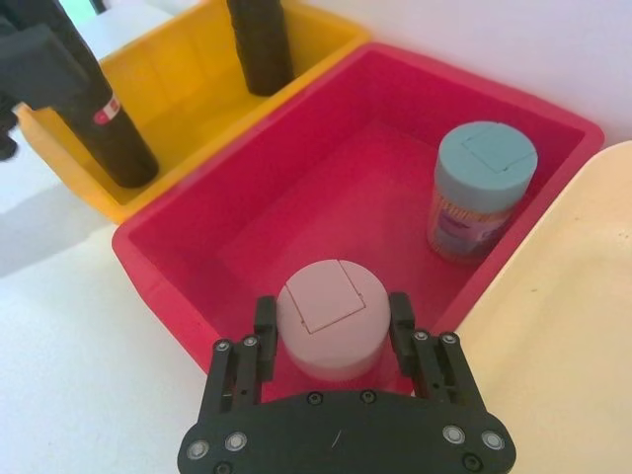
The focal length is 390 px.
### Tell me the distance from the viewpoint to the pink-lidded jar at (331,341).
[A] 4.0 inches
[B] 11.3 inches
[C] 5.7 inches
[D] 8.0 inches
C

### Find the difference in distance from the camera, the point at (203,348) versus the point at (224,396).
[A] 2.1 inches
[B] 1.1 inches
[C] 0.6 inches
A

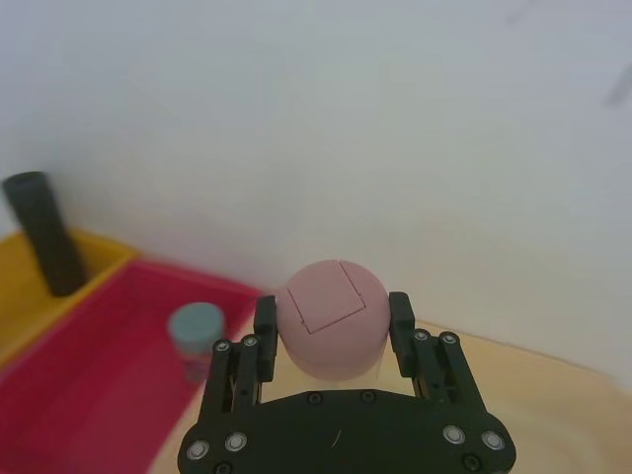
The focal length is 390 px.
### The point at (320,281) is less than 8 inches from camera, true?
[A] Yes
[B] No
A

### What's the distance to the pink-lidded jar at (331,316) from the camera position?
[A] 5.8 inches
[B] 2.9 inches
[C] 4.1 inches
A

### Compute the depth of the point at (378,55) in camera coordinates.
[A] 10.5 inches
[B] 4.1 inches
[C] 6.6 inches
A

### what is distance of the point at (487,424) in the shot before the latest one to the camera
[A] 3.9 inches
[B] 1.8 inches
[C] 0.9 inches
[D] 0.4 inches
A

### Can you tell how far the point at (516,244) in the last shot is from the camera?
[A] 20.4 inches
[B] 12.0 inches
B

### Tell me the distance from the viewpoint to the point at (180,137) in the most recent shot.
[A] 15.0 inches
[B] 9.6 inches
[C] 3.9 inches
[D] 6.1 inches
A

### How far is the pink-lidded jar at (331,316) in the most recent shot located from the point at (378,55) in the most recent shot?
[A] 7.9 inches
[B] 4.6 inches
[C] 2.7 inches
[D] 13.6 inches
A

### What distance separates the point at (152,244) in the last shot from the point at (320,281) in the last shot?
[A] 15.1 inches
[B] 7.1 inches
A

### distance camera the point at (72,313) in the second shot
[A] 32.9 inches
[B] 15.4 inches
B

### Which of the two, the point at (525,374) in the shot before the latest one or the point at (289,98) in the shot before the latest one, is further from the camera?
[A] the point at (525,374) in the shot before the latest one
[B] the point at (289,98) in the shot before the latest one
B

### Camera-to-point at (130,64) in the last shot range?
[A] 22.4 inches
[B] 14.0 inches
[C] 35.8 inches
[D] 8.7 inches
B

